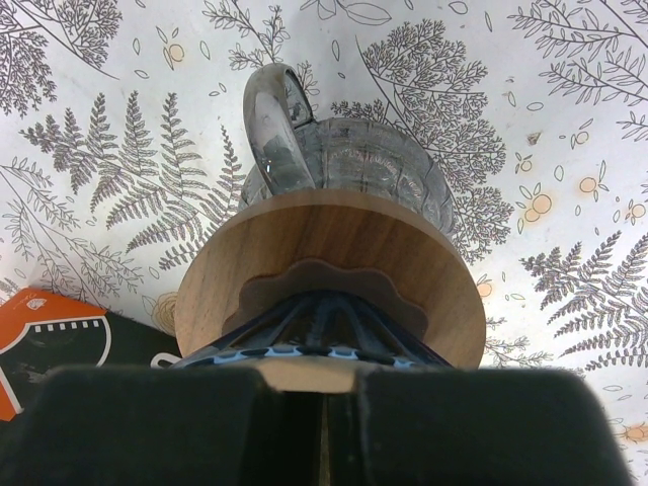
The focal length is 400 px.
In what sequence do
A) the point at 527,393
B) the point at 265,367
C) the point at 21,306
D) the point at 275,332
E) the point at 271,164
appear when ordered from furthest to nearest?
the point at 21,306 → the point at 271,164 → the point at 275,332 → the point at 265,367 → the point at 527,393

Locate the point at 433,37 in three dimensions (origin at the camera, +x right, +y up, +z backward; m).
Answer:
(0.049, 0.096, -0.181)

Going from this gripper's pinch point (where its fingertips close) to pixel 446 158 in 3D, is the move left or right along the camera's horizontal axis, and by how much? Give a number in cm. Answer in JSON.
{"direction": "right", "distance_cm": 6.3}

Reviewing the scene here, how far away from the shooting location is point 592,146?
0.652 feet

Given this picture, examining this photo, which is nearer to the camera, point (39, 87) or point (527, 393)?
point (527, 393)

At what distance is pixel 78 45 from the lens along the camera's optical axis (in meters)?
0.190

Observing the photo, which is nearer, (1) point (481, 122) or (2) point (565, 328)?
(1) point (481, 122)

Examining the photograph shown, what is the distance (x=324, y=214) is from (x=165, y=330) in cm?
20.8

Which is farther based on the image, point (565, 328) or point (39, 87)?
point (565, 328)

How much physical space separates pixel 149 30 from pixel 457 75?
0.483 ft

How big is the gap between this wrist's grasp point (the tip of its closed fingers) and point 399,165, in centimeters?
6.6

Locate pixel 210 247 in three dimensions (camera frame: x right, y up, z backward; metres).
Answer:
(-0.034, 0.000, -0.115)

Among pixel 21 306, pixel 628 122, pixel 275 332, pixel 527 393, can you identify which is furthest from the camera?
pixel 21 306

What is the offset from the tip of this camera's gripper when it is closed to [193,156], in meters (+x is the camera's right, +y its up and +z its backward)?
(-0.070, 0.068, -0.063)

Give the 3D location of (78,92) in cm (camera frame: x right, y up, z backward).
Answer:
(-12.7, 7.9, -20.0)

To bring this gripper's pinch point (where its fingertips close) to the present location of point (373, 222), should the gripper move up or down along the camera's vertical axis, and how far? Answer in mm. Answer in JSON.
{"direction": "up", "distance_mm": 26}

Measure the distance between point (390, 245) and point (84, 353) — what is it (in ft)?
0.685

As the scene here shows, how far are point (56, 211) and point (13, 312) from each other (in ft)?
0.217

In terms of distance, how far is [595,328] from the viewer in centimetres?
25.0

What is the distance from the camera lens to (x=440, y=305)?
0.118 metres

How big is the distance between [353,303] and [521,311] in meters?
0.179

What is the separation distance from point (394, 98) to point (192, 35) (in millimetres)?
100

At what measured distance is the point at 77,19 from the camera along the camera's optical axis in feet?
0.606

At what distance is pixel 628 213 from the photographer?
21.4 cm

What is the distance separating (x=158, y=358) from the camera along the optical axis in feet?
0.815

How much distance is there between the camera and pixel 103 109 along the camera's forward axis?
0.667 ft

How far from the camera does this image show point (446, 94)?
192 mm
